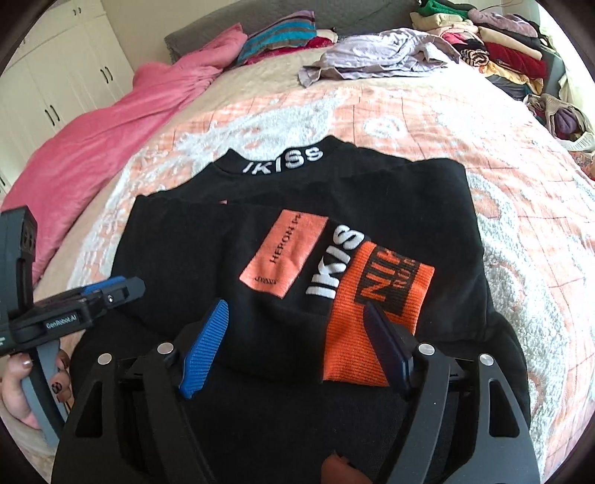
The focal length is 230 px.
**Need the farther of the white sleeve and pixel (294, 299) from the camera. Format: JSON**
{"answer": null}

**Estimate depth: the white-lettered collar. (Unit: cm) Format: JSON**
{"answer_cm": 24.1}

**For pixel (310, 424) and pixel (308, 247), whose distance to the camera is larger? Format: JSON**
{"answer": "pixel (308, 247)"}

